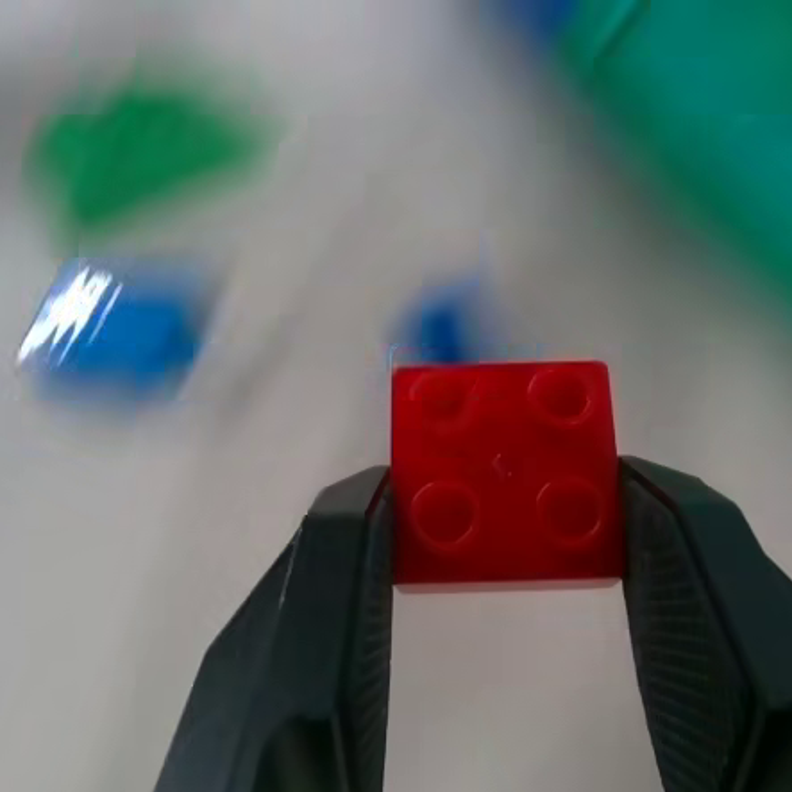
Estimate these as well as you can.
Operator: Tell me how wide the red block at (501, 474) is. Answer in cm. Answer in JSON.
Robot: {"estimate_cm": 2.9}
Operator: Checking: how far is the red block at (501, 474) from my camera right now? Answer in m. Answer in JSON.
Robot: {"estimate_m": 0.092}
